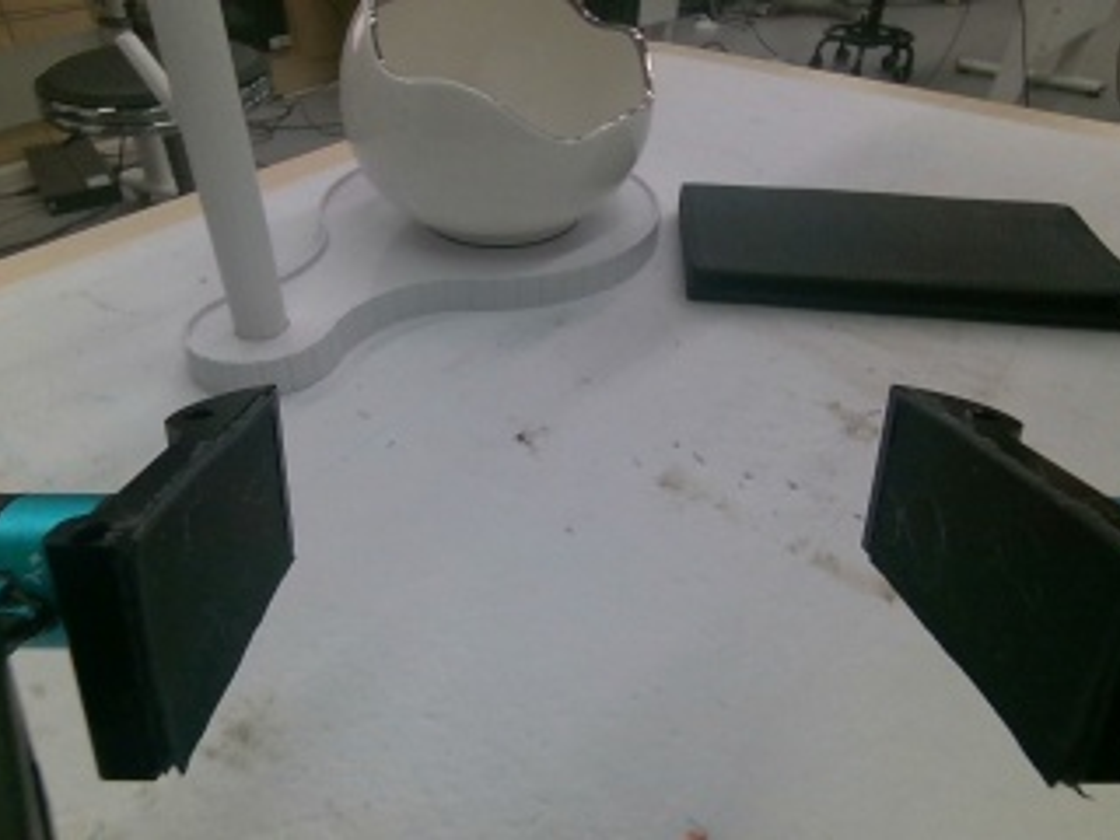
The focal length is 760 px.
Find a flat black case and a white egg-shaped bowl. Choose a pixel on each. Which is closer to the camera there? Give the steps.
Flat black case: pixel (894, 257), depth ≈ 32.5 cm
White egg-shaped bowl: pixel (495, 145), depth ≈ 28.6 cm
Comparison: 28.6 < 32.5
Closer: white egg-shaped bowl
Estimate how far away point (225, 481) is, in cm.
8.1
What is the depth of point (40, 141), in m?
2.127
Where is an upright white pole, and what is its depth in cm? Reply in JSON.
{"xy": [211, 180], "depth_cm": 24.9}
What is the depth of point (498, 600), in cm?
20.8
